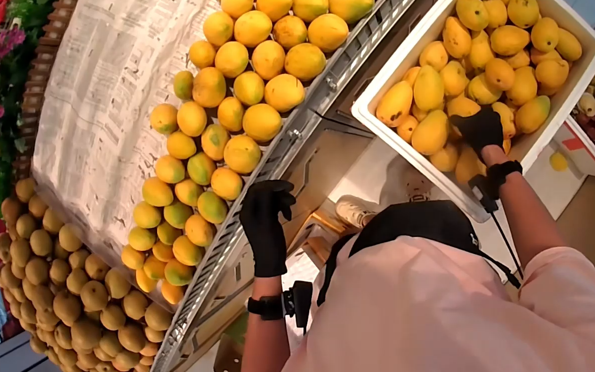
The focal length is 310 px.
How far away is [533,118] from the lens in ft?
1.627

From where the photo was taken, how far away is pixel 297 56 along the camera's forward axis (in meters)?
0.496

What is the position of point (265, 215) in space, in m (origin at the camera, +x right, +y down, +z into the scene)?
(-0.046, 0.041, 0.434)

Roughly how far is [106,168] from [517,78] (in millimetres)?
1008

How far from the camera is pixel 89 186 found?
2.536ft

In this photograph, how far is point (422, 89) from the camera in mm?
579

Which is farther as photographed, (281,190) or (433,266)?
(281,190)

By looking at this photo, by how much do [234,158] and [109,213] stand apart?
51.1cm

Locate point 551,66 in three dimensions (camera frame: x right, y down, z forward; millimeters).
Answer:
(521, -269, 454)

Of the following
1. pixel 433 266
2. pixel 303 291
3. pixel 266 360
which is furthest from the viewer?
pixel 303 291

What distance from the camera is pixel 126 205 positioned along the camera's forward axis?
0.772m

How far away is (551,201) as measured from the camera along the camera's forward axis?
1128 mm

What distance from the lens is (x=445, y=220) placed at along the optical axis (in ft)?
1.579

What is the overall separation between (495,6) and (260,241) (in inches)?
26.55

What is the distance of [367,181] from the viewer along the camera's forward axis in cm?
149.5

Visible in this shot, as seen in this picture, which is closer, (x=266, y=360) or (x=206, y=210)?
(x=266, y=360)

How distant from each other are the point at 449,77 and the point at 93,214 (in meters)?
1.015

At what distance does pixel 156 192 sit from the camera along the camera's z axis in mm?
629

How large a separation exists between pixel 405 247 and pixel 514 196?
188mm

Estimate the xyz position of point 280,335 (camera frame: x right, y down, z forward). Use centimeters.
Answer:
(-3.2, 23.0, 43.9)

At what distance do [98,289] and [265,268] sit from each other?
0.596 meters

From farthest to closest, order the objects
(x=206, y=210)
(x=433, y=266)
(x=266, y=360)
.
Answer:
(x=206, y=210), (x=266, y=360), (x=433, y=266)
